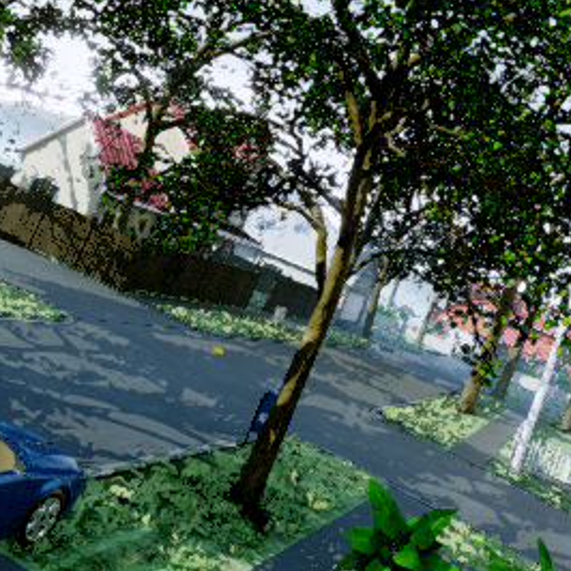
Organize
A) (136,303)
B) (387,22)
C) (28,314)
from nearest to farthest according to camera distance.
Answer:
1. (387,22)
2. (28,314)
3. (136,303)

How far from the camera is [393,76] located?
1130 centimetres

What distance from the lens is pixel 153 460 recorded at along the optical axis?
1257cm

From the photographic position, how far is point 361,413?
79.2ft

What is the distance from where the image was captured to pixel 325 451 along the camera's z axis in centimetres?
1760

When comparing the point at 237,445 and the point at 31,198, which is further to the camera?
the point at 31,198

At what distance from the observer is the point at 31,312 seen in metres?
19.4

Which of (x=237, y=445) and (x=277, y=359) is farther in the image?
(x=277, y=359)

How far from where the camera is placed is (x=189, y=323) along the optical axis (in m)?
28.4

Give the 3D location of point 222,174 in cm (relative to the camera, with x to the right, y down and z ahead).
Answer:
(-104, -191, 1147)

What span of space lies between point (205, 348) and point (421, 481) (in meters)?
9.08

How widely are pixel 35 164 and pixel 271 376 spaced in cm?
2033

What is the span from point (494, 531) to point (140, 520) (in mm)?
9653

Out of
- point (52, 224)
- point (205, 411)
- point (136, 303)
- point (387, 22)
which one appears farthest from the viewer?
point (52, 224)

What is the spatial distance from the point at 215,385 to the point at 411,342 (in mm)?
50098

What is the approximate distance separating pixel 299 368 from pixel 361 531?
5.07 m

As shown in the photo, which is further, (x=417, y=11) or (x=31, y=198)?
(x=31, y=198)

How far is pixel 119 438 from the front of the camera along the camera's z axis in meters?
13.1

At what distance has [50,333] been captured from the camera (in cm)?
1832

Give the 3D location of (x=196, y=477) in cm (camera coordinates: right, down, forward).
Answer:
(-144, 308, 1236)

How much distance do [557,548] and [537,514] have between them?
267cm

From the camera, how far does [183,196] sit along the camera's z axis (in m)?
11.3

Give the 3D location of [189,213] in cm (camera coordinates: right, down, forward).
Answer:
(-151, -122, 1116)
